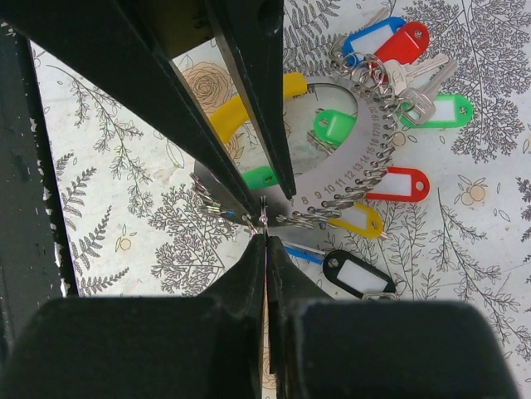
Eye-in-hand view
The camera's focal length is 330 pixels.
### Treating the picture as a map oriented with north at the top, which is further south: the red key near <408, 43> or the green key near <454, 112>?
The green key.

### If the image were rotated by four quarter turns, would the red key near <408, 43> sit on the left or right?
Right.

